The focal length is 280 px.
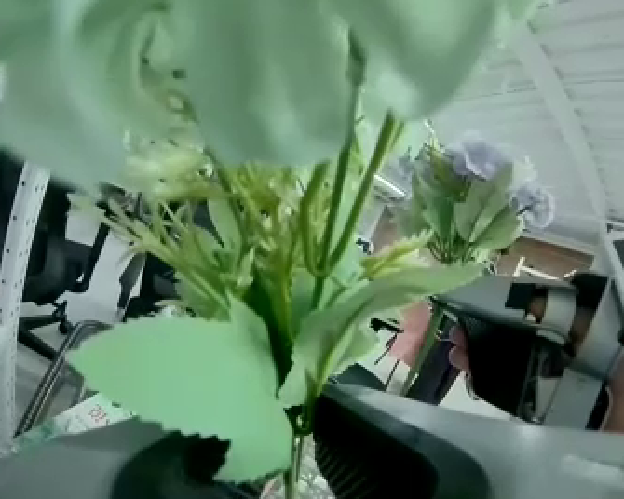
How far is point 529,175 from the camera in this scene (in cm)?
22.4

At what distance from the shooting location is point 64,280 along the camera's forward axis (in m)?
0.704

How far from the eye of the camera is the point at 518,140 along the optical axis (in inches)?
105.80

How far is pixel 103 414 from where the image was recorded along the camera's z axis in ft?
0.893

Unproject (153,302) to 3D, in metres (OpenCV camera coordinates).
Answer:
(-0.592, 0.200, 0.950)

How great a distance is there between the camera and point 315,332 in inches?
3.80

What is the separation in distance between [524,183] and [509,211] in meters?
0.030

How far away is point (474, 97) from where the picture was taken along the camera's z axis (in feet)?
8.044

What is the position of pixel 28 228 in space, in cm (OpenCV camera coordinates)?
(-46.9, -3.8, 33.9)

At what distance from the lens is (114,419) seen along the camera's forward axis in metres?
0.275

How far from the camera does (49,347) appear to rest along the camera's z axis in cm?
82.6

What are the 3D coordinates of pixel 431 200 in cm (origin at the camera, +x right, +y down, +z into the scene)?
(10.4, -4.3, 23.6)

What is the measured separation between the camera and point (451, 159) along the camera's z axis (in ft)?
0.750
